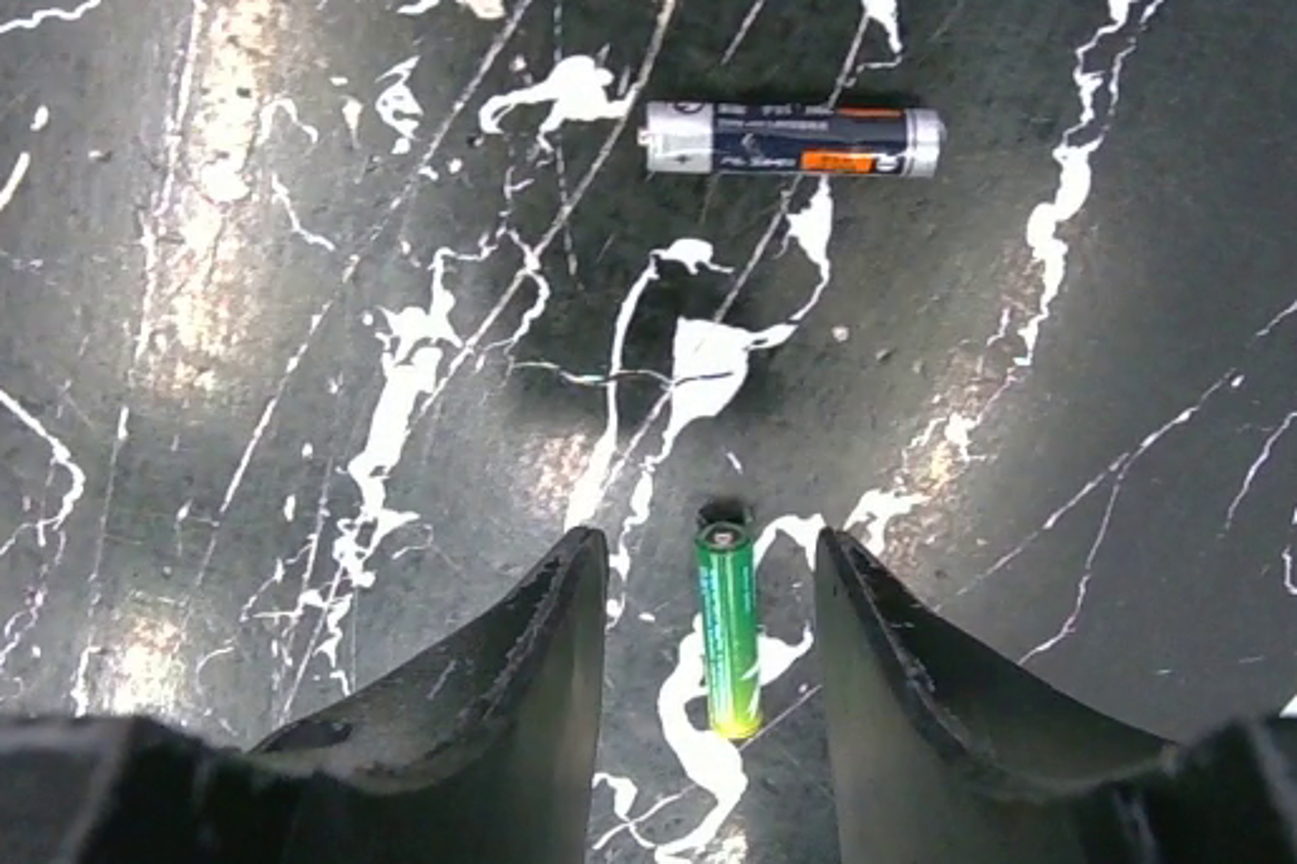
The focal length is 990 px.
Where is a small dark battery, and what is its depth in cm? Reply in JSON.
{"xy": [691, 137], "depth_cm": 14.1}
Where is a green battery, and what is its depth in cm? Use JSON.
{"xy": [724, 542], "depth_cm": 17.3}
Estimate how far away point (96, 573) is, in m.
0.178
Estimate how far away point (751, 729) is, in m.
0.188
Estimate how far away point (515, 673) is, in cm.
9.0
